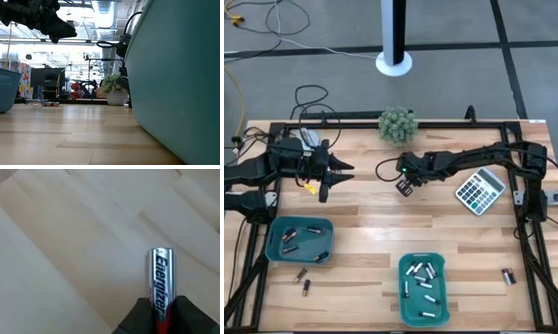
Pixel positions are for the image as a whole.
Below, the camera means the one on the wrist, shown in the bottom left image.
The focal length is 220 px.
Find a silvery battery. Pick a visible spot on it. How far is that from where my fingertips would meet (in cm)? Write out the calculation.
Where the fingertips would meet: at (156, 308), depth ≈ 10.9 cm
Silvery battery: at (160, 280), depth ≈ 9.6 cm
Forward = object depth - fingertip depth = 9.6 - 10.9 = -1.3 cm
Right of the fingertips ≈ 0.0 cm
Down from the fingertips ≈ -1.4 cm
Straight-line distance = √(forward² + right² + down²) = √((-1.3)² + 0.0² + (-1.4)²) = 1.9 cm
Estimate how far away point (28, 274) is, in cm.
11.1
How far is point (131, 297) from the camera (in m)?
0.111
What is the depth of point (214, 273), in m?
0.114
